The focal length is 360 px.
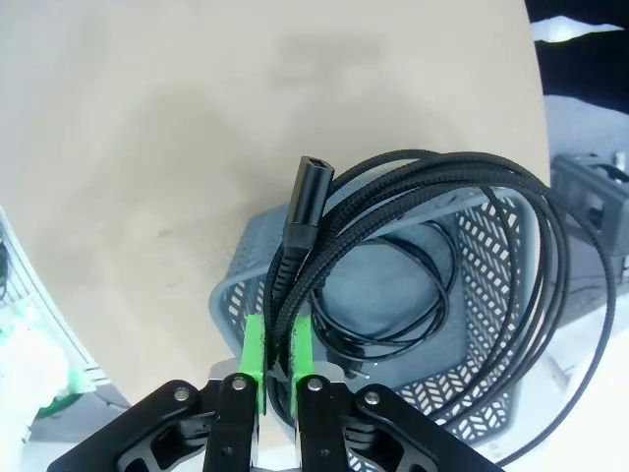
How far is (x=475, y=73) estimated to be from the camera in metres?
0.282

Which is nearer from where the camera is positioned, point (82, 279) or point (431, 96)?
point (431, 96)

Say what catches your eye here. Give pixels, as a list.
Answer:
- black braided cable (432,162)

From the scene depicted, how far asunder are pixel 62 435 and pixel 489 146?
2.920 meters

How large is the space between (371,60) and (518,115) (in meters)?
0.161

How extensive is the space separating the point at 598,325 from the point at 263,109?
2.082 m

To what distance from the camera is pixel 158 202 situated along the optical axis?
31.2 cm

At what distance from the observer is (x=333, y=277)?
35.9 cm

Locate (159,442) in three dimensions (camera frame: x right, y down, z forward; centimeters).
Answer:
(-4.3, 5.6, 8.3)

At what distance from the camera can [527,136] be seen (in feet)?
1.021

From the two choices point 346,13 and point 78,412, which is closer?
point 346,13

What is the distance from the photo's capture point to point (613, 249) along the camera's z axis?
3.213 feet

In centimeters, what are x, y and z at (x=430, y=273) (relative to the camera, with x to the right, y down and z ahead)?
(11.6, 3.0, 34.3)

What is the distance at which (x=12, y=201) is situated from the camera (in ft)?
0.955

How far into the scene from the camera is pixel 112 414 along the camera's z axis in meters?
1.726

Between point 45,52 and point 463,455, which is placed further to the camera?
point 45,52

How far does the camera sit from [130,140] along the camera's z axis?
0.284 metres

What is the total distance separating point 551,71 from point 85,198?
88.0 cm
